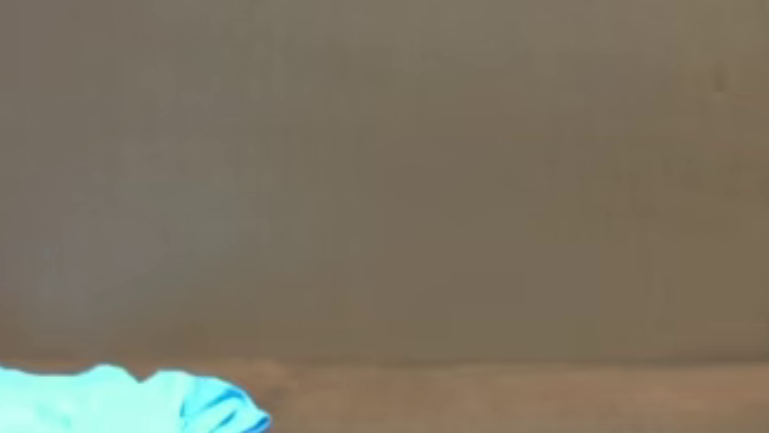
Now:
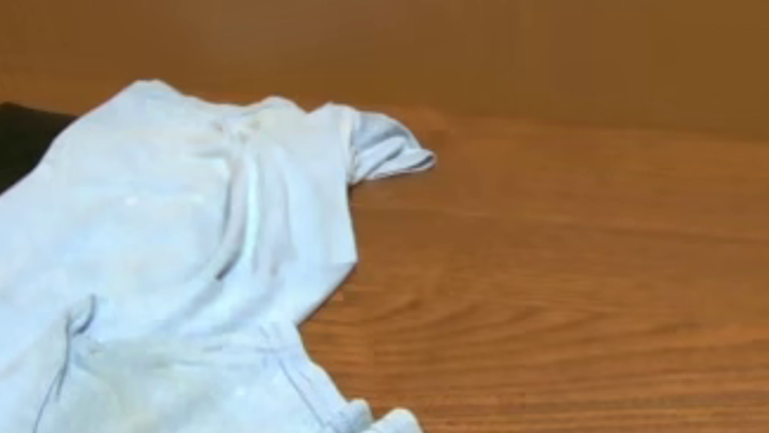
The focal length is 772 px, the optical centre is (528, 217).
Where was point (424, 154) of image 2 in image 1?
[259, 416]
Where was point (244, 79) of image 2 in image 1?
[63, 344]
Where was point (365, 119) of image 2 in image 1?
[198, 384]
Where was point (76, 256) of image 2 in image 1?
out of view
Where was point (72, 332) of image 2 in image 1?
out of view
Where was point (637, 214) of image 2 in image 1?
out of view
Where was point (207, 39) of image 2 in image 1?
[34, 307]
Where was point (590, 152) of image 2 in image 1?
[426, 395]
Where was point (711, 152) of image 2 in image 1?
[542, 383]
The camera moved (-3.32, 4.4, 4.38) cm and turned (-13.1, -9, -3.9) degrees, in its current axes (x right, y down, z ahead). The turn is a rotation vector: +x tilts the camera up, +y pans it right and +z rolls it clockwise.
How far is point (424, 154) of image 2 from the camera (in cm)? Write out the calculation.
Same point in image 1: (259, 416)
Lens distortion: small
Corrected for the turn = (259, 416) rotated by (13.1, 9, 3.9) degrees = (389, 217)
Shift in y = 217 - 154 = 63 px
Pixels from centre = 217 - 217 = 0 px
Depth = (focal length * move down - pixels from centre * move ahead) / shift = (772 * 4.4 - 0 * 4.38) / 63 = (3396.8 - 0) / 63 = 3396.8 / 63 = 53.9 cm
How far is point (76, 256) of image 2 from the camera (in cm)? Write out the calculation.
Same point in image 1: out of view, so can't triangulate
Depth by eye ≈ 37.2 cm
